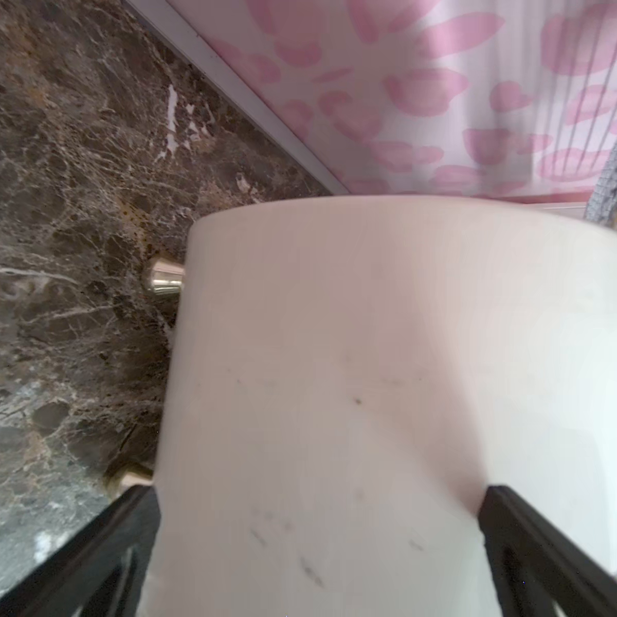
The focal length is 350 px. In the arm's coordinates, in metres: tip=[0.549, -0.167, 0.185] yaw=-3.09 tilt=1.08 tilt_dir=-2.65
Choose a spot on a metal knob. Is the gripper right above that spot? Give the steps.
Metal knob: at (163, 273)
Where the gripper would land: (42, 398)
Gap right in the image ≈ 0.068 m
Gap up in the image ≈ 0.061 m
Image right, in the arm's axes = (cos(yaw), sin(yaw)) = (cos(-3.09), sin(-3.09)) = (-0.999, -0.052)
Image up, in the arm's axes = (-sin(yaw), cos(yaw)) = (0.052, -0.999)
Move = gap right * image right + gap up * image up = 0.068 * (-0.999, -0.052) + 0.061 * (0.052, -0.999) = (-0.065, -0.064) m
Target = tip + move = (0.549, -0.167) + (-0.065, -0.064) = (0.484, -0.231) m
Distance to move = sqrt((-0.065)^2 + (-0.064)^2) = 0.091 m
Lined up (within 0.02 m)? 0.091 >= 0.02, so no
